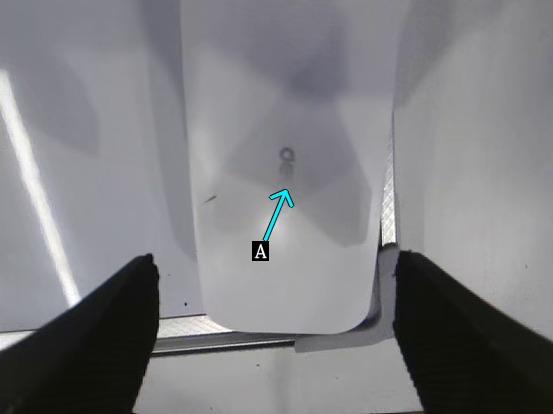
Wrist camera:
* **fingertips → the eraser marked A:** 0.029 m
